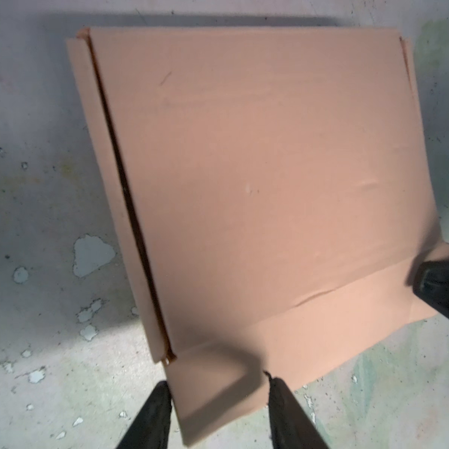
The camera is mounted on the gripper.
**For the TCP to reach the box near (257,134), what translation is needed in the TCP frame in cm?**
1.4 cm right, 7.8 cm up, 4.4 cm forward

